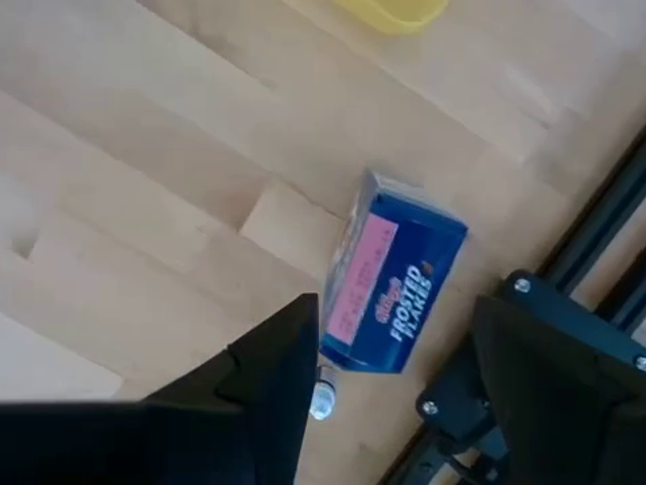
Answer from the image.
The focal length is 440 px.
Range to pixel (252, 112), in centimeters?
about 28.6 centimeters
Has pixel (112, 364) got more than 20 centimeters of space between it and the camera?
yes
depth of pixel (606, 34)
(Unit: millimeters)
about 260 millimeters
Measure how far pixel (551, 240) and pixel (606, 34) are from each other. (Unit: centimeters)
about 13.6 centimeters
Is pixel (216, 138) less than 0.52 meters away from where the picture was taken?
yes
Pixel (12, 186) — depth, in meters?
about 0.308 meters
